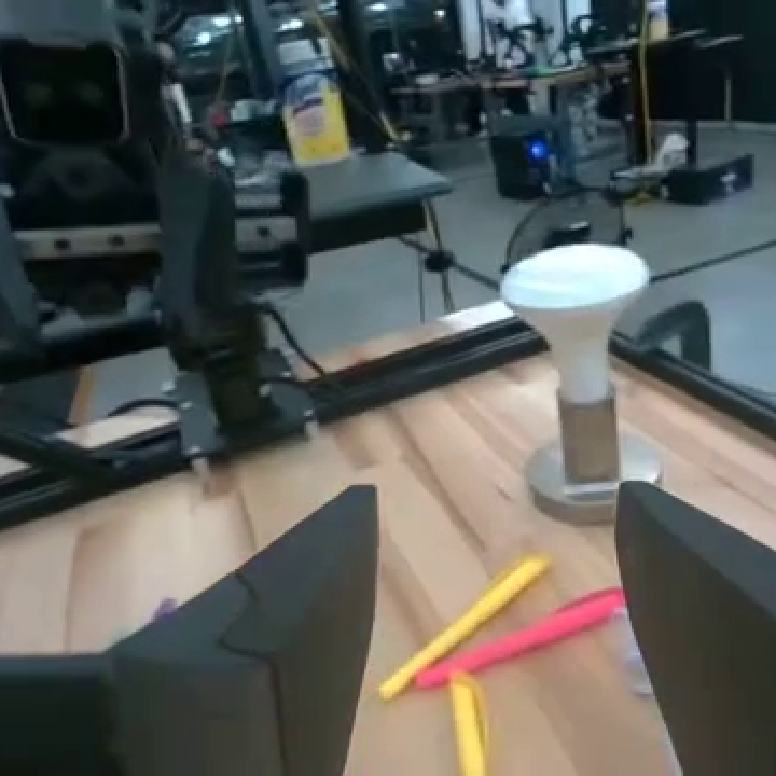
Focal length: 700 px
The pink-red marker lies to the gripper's right.
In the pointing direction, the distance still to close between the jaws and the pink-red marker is 9.3 inches.
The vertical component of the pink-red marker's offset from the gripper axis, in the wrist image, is 8.0 inches down.
